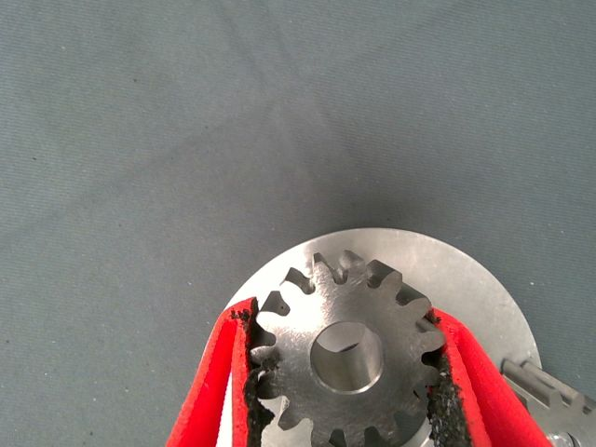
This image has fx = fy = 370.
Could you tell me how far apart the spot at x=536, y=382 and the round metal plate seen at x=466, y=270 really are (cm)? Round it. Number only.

5

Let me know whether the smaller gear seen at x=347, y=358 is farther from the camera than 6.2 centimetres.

yes

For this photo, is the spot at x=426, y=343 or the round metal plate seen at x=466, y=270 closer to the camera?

spot at x=426, y=343

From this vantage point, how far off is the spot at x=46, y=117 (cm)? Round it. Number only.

14

